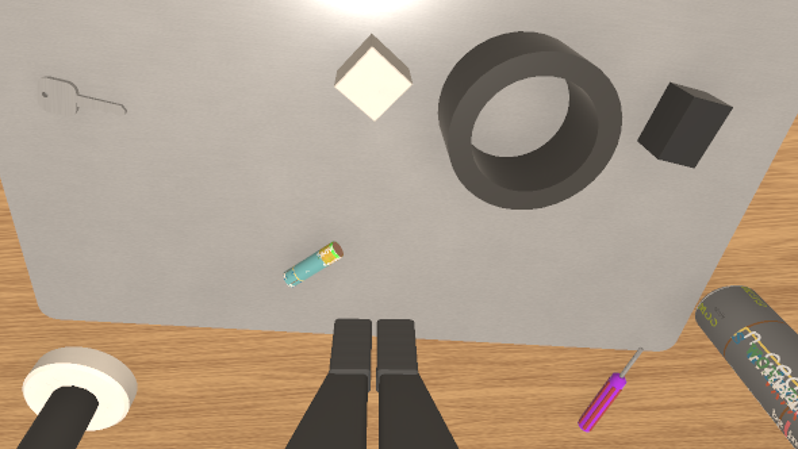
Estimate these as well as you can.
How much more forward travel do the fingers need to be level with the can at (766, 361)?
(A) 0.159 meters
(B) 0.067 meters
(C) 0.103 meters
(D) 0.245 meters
(A) 0.159 meters
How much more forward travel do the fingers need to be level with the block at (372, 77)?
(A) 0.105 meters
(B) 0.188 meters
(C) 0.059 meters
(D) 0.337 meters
(B) 0.188 meters
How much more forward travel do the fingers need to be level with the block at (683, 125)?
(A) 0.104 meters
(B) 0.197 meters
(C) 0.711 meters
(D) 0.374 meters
(B) 0.197 meters
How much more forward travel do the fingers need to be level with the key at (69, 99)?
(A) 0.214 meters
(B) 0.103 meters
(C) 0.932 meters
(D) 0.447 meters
(A) 0.214 meters
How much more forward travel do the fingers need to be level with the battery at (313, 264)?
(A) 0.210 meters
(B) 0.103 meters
(A) 0.210 meters
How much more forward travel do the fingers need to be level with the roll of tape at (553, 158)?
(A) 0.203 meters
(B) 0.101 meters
(A) 0.203 meters
